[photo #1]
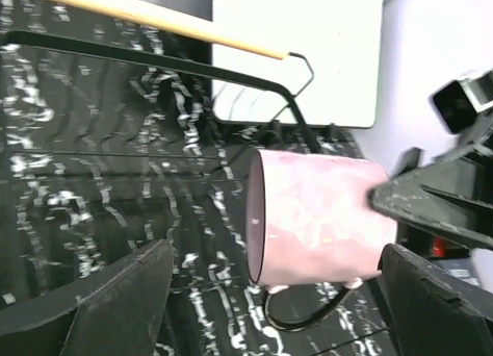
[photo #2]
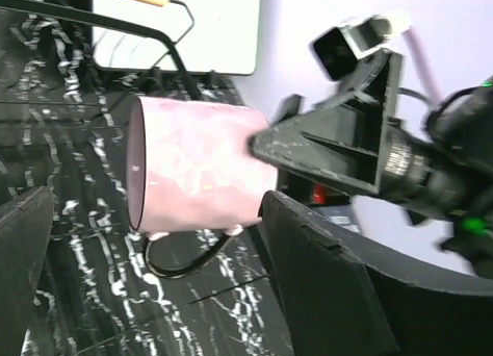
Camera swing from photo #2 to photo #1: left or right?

left

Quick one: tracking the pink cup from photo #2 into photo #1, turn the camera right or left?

right

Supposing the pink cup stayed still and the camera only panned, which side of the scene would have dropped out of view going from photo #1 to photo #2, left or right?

left

